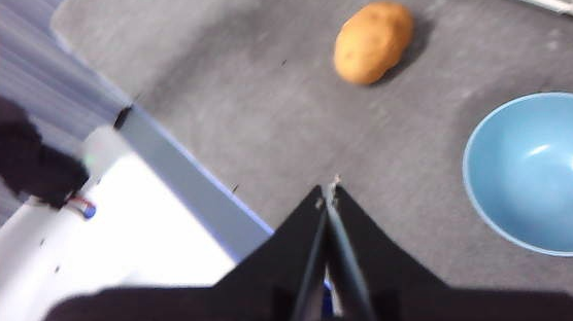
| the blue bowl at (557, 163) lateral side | right |
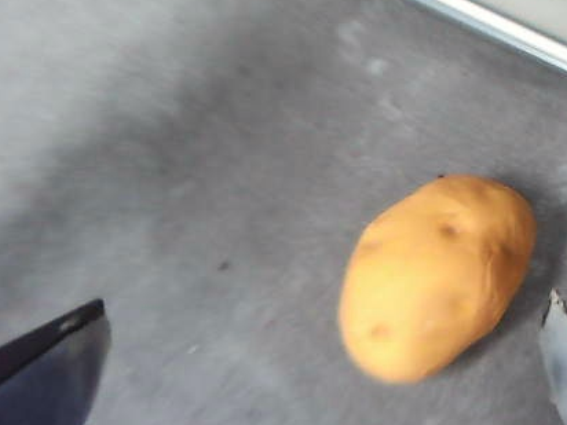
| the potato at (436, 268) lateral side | right |
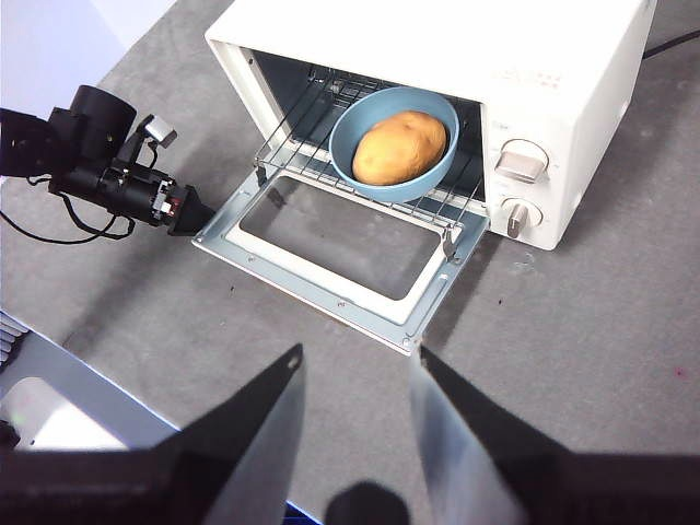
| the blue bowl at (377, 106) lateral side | right |
